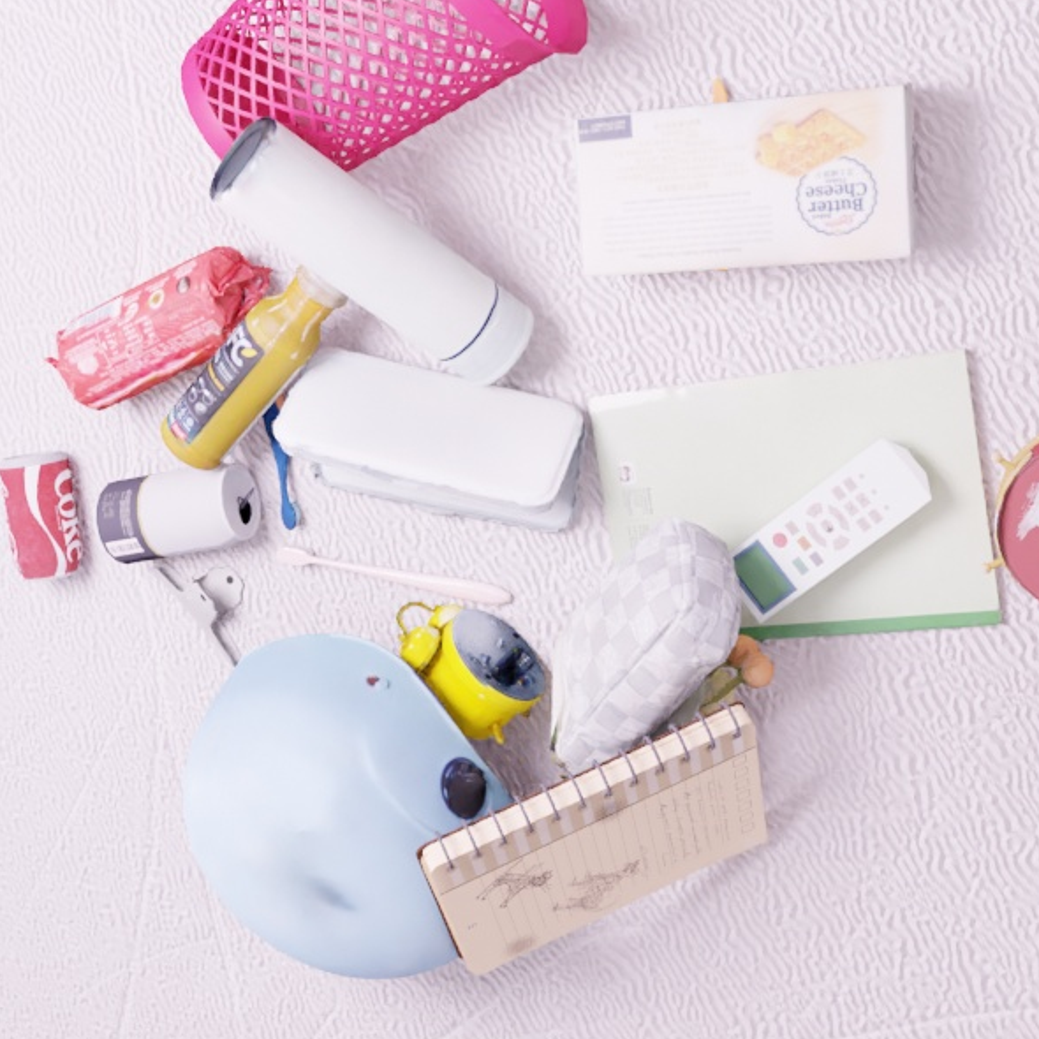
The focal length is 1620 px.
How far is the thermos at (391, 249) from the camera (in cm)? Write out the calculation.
Edge pixels: (227, 151), (516, 362)
Actual size across the line of sight ≈ 23.4 cm
Size in pixels = √((516 − 227)² + (362 − 151)²) = 358 px
Depth = focal length × actual size ÷ size in pixels = 1620 × 23.4 ÷ 358 = 105.9 cm
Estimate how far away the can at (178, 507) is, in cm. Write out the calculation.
Edge pixels: (97, 525), (260, 501)
Actual size across the line of sight ≈ 12.4 cm
Size in pixels = √((260 − 97)² + (525 − 501)²) = 165 px
Depth = focal length × actual size ÷ size in pixels = 1620 × 12.4 ÷ 165 = 121.7 cm
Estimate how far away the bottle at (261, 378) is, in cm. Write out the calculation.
Edge pixels: (322, 281), (175, 458)
Actual size across the line of sight ≈ 16.1 cm
Size in pixels = √((322 − 175)² + (458 − 281)²) = 230 px
Depth = focal length × actual size ÷ size in pixels = 1620 × 16.1 ÷ 230 = 113.4 cm
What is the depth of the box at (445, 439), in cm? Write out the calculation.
Edge pixels: (278, 406), (576, 475)
Actual size across the line of sight ≈ 21.7 cm
Size in pixels = √((576 − 278)² + (475 − 406)²) = 306 px
Depth = focal length × actual size ÷ size in pixels = 1620 × 21.7 ÷ 306 = 114.9 cm
